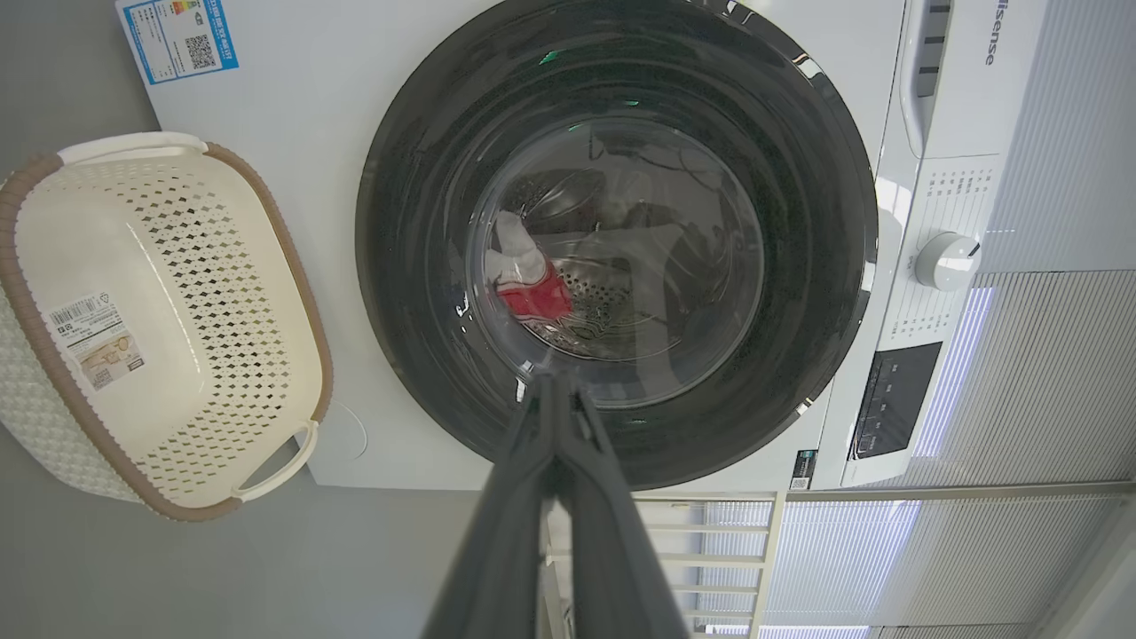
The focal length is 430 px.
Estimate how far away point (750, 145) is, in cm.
33.2
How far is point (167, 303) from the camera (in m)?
0.425
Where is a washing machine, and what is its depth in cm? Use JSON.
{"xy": [641, 193], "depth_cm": 41.7}
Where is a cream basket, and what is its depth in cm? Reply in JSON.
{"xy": [167, 365], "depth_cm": 42.1}
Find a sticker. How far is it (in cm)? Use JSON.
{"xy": [179, 27], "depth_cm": 35.3}
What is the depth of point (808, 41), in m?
0.304
